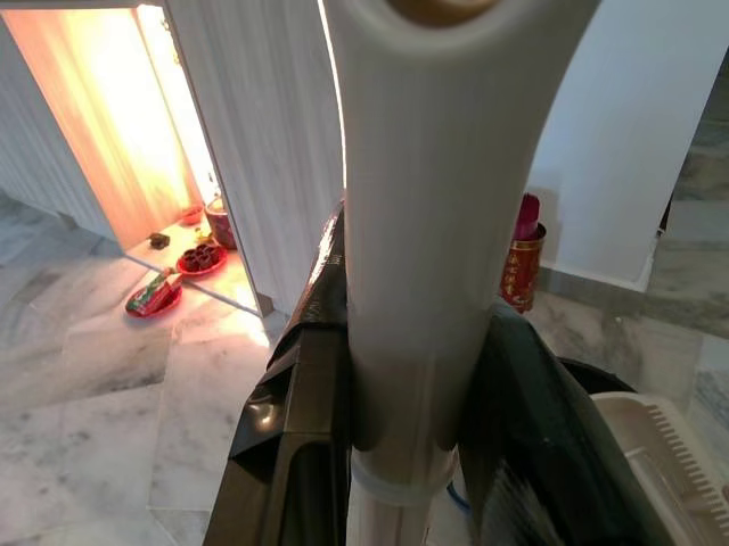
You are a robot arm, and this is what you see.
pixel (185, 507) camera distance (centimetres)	86
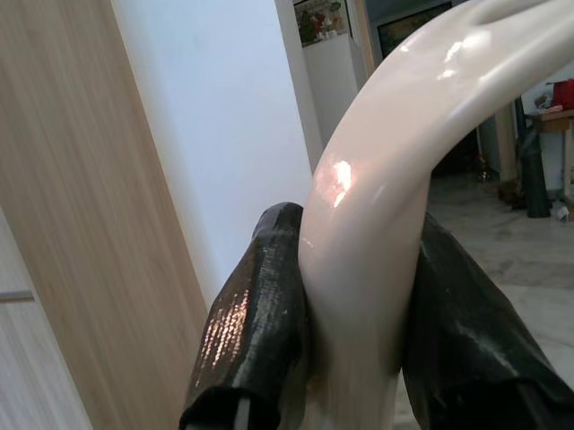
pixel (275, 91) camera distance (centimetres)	86
